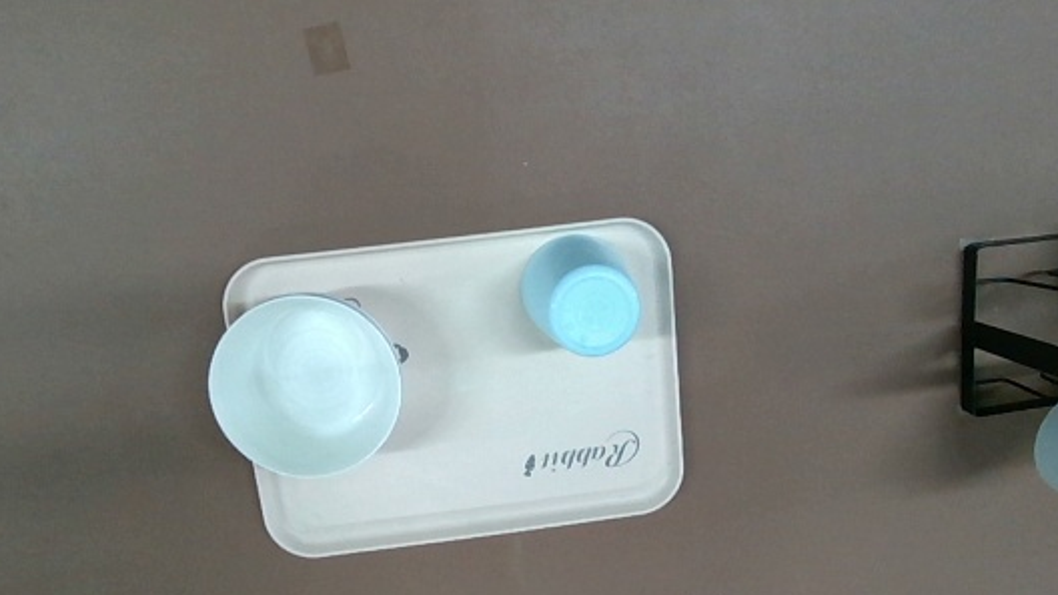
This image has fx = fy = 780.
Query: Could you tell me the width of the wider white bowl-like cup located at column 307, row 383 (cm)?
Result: roughly 11.8 centimeters
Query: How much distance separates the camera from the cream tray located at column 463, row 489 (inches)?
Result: About 22.4 inches from the camera.
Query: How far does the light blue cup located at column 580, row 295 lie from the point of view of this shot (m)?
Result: It's about 0.460 meters away.
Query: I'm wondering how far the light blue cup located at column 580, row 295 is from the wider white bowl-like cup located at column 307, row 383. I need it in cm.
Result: Best guess: 19.8 centimeters.
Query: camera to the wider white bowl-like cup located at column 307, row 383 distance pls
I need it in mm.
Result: Approximately 525 millimeters.
